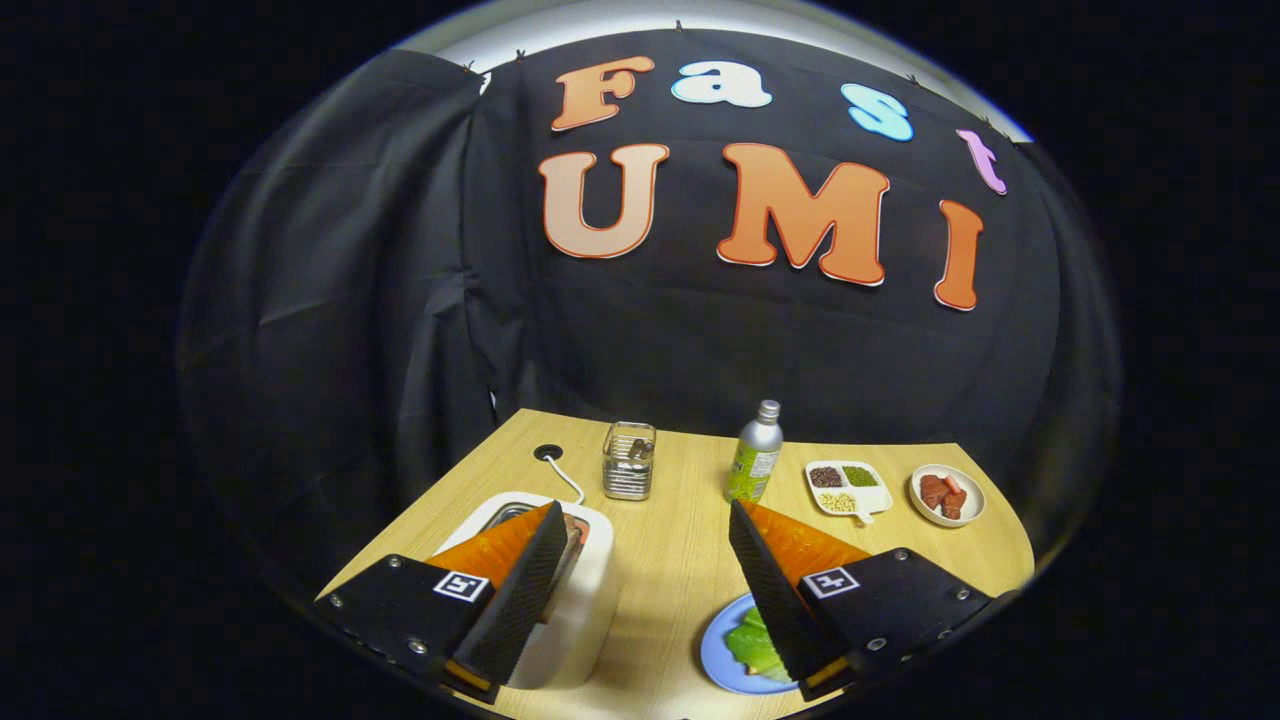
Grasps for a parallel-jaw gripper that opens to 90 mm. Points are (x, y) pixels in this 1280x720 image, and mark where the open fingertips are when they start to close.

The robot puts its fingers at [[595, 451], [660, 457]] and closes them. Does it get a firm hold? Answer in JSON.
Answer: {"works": true}

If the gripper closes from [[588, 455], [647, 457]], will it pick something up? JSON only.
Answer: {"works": true}

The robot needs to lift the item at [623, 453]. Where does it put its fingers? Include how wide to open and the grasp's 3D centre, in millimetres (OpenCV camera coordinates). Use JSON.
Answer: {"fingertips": [[602, 441], [659, 443]], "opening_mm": 87, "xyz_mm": [-27, 120, 484]}

